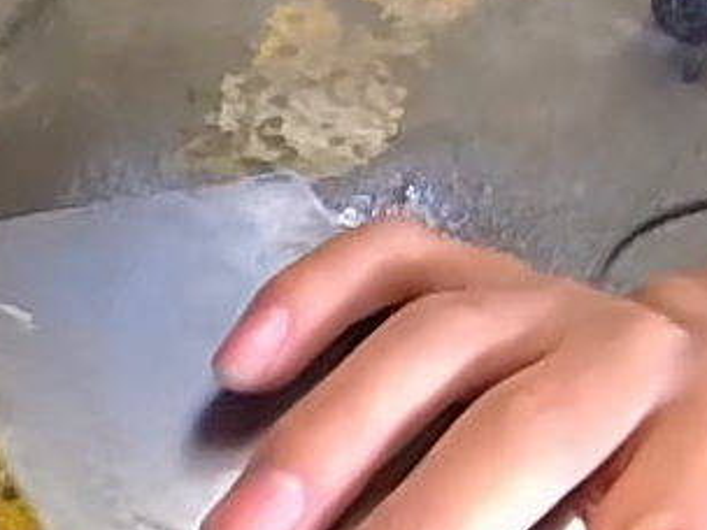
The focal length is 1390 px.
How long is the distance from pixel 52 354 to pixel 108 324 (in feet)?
0.039

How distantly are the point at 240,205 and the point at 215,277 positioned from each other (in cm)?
2.0

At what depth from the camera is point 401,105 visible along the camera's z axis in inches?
43.85

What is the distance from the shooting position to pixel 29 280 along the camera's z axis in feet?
0.740

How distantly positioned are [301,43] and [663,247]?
363 millimetres

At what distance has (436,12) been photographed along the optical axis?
119.6cm

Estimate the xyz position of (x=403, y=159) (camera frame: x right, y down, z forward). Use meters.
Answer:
(0.039, -0.081, 1.076)

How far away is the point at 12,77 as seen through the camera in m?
1.156

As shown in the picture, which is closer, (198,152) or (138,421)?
(138,421)

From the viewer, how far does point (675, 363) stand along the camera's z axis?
0.226 m

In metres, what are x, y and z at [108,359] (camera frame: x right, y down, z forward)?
(-0.037, 0.015, 0.218)

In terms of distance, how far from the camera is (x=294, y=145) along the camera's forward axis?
108.6 cm

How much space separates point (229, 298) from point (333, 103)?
88.7cm

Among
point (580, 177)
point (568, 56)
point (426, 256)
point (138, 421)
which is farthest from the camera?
point (568, 56)

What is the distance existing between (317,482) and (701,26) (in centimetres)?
99.8

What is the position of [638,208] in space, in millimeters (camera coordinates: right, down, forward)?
(213, -43, 1028)

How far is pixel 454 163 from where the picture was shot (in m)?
1.071

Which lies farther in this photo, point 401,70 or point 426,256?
point 401,70

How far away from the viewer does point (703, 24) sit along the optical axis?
1116mm

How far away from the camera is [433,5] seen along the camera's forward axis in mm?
1201

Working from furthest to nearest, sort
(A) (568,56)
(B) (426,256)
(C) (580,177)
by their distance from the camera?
(A) (568,56)
(C) (580,177)
(B) (426,256)

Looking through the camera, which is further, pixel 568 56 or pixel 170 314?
pixel 568 56

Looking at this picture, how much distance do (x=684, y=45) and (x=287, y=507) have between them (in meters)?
1.013
